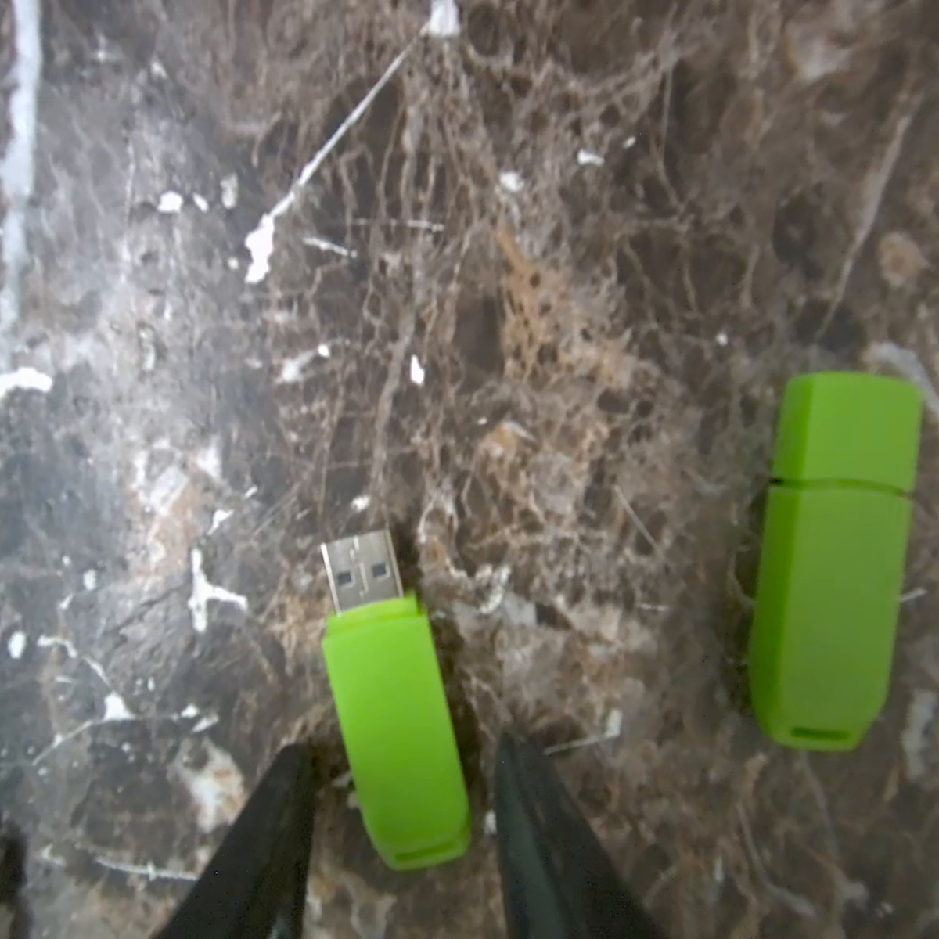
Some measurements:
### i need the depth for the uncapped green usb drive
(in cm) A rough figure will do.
About 9 cm.

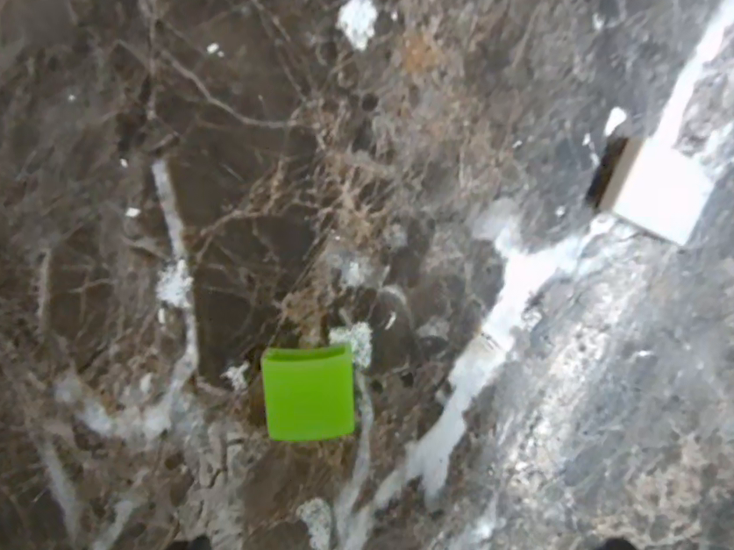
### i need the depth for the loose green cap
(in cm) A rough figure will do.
About 12 cm.

